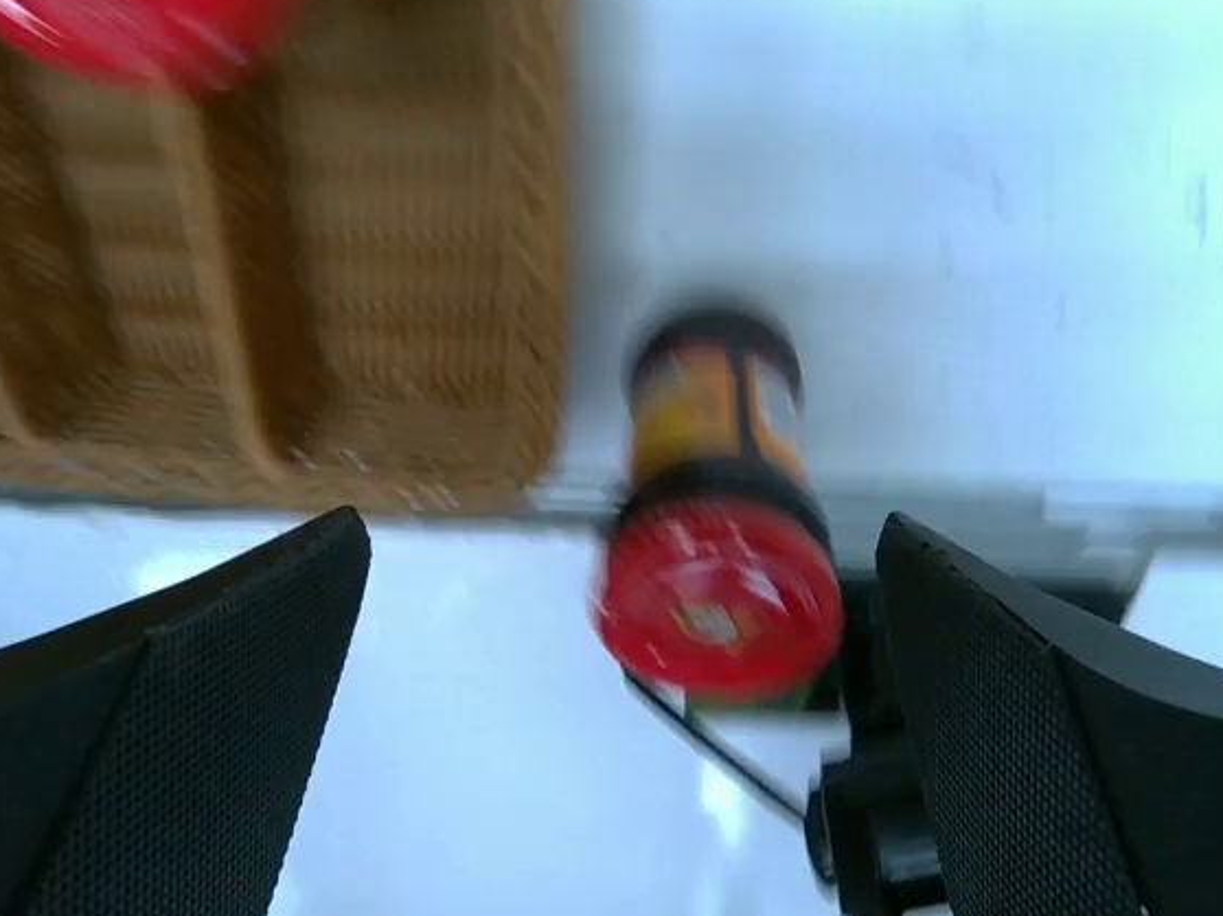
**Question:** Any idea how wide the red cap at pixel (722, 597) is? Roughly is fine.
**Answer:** Approx. 6cm.

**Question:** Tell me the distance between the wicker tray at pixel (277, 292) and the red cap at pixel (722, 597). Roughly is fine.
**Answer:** Approx. 19cm.

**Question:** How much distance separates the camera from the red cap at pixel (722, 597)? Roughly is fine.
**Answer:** Approx. 21cm.

